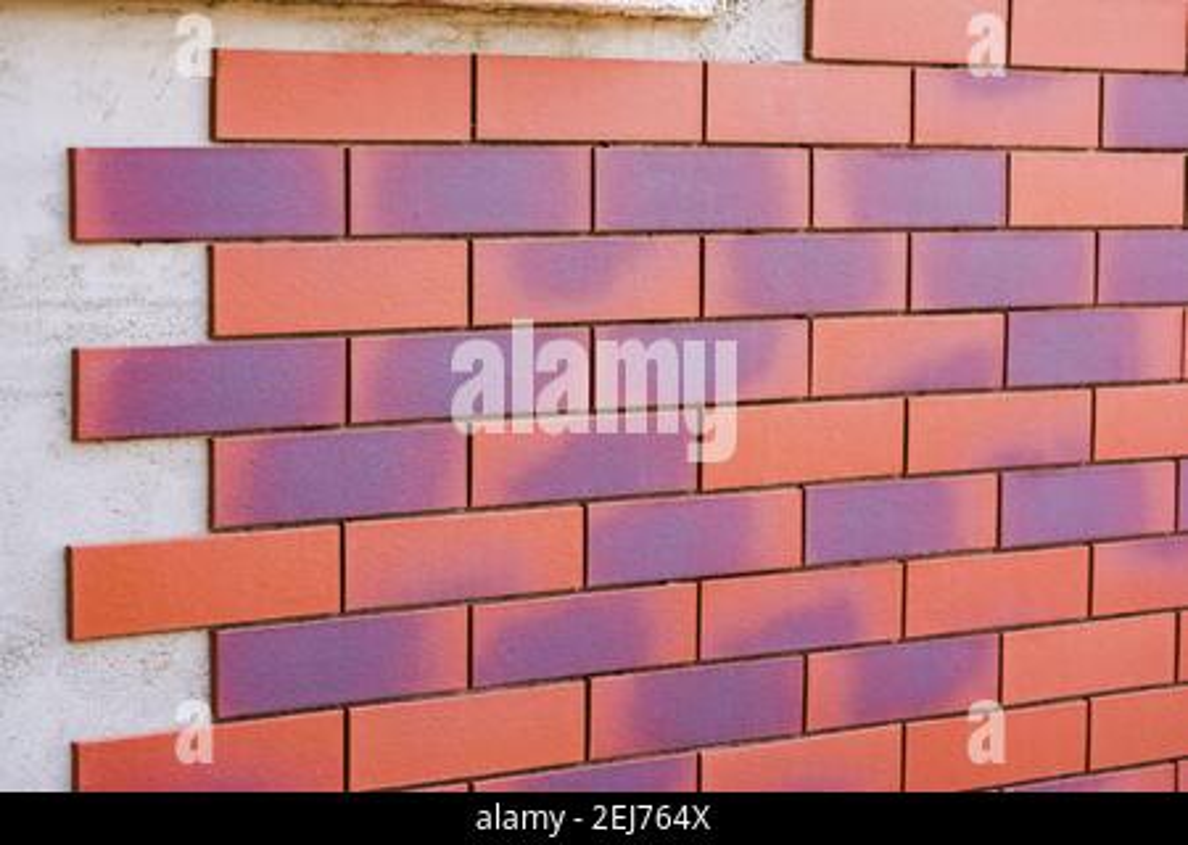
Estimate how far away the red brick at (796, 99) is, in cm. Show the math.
Edge pixels: (705, 103), (910, 103)
True span ≈ 24.2 cm
Span in pixels = 910 - 705 = 205 px
Focal length ≈ 1920 px
Distance = focal length · true span / span in pixels = 1920 · 24.2 / 205 = 226.7 cm
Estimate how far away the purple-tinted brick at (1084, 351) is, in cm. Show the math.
Edge pixels: (1007, 349), (1180, 342)
True span ≈ 22.3 cm
Span in pixels = √((1180 - 1007)² + (349 - 342)²) = 173 px
Distance = focal length · true span / span in pixels = 1920 · 22.3 / 173 = 247.5 cm
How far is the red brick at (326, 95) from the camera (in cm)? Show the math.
Edge pixels: (213, 95), (471, 95)
True span ≈ 27.2 cm
Span in pixels = 471 - 213 = 258 px
Distance = focal length · true span / span in pixels = 1920 · 27.2 / 258 = 202.4 cm
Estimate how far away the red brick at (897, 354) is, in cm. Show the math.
Edge pixels: (812, 358), (1004, 350)
True span ≈ 23.6 cm
Span in pixels = √((1004 - 812)² + (358 - 350)²) = 192 px
Distance = focal length · true span / span in pixels = 1920 · 23.6 / 192 = 236.0 cm
